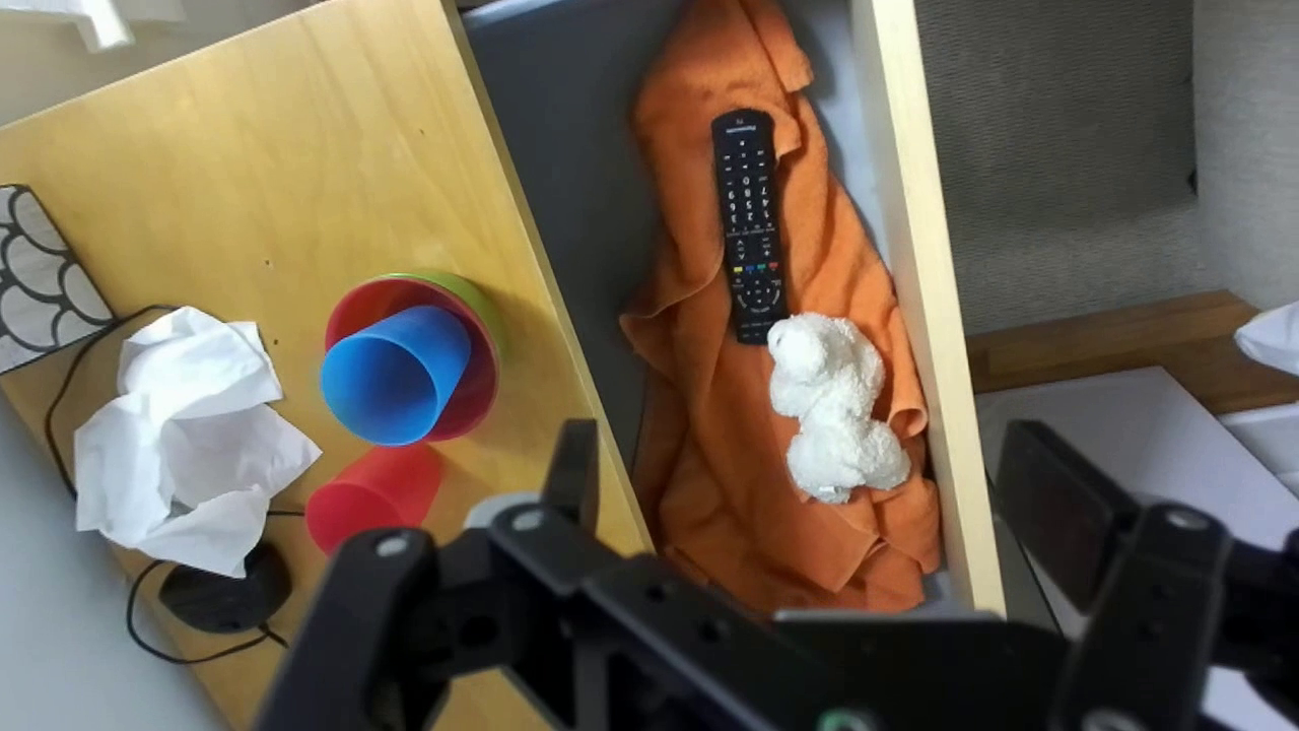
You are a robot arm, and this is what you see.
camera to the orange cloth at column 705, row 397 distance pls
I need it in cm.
73.3 centimetres.
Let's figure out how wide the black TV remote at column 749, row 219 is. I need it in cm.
5.0 centimetres.
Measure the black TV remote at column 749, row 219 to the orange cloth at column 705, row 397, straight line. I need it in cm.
17.9 centimetres.
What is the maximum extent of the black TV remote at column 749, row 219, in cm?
21.1 centimetres.
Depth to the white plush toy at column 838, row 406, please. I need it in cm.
64.7 centimetres.
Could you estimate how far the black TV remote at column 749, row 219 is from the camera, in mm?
661 millimetres.
